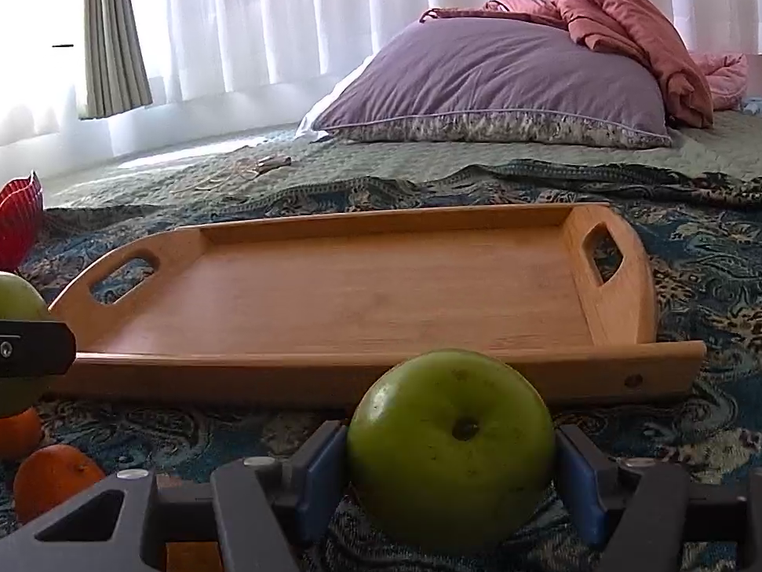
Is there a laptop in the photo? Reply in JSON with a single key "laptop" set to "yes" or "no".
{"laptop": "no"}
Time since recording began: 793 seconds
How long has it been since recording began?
It has been 793 seconds since recording began.
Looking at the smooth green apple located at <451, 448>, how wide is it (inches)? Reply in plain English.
1.8 inches, roughly.
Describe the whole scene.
A gripper holds a round green fruit in front of an empty wooden tray on a patterned cloth. More round fruit, green and orange, and part of a red object are at the left. Behind the tray are a purple pillow, a pink blanket and pale curtains.
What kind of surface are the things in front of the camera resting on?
They are resting on a dark blue patterned cloth.
